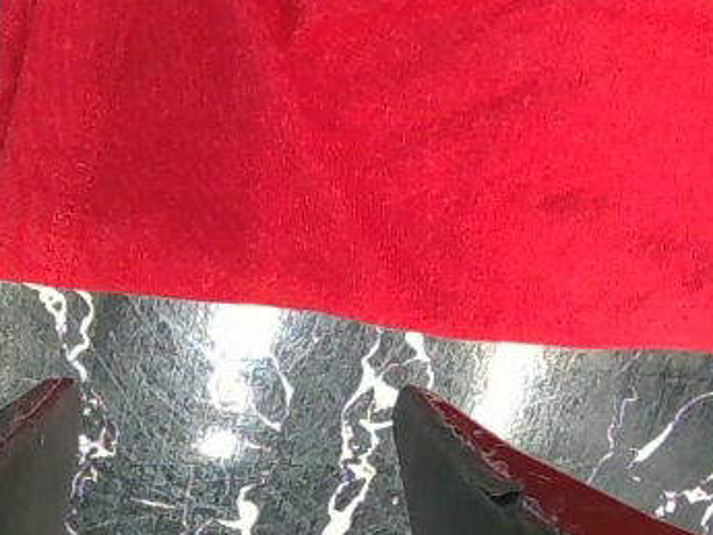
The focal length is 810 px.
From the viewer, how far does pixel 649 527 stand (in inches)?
3.43

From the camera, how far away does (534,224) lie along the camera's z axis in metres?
0.263

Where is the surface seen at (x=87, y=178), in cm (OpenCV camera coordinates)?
(-7.4, -2.5, 21.6)

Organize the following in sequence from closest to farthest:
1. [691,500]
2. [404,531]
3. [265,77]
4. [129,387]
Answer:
[265,77] → [129,387] → [404,531] → [691,500]

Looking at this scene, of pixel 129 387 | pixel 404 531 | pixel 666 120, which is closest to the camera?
pixel 129 387

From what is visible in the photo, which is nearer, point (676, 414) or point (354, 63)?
point (354, 63)

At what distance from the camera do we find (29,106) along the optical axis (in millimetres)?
207

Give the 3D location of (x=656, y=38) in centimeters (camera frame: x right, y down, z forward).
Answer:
(8.8, -6.8, 25.5)

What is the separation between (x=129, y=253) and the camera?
8.90 inches

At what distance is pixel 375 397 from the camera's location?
27.0 cm

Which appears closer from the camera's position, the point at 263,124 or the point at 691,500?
the point at 263,124

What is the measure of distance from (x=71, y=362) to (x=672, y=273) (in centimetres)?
19.8

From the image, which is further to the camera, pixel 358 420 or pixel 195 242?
pixel 358 420

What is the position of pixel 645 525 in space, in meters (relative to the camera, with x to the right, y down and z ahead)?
(0.030, 0.027, 0.088)

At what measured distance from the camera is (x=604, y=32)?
25.0cm

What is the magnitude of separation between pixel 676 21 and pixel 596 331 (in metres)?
0.098

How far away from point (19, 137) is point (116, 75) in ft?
0.102

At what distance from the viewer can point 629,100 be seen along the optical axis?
0.259 metres

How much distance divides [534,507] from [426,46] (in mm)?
171

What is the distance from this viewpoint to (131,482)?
0.255m

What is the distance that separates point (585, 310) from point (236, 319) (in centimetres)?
11.5

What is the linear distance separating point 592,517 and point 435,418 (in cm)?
3.9

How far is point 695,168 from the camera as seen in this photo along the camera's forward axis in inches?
10.72
